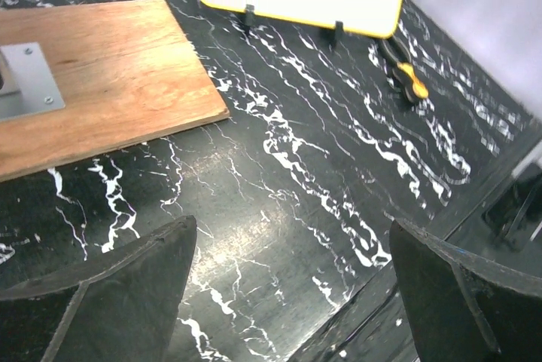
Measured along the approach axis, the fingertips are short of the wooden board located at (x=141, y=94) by 25.0 cm.
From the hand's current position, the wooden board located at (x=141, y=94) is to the left.
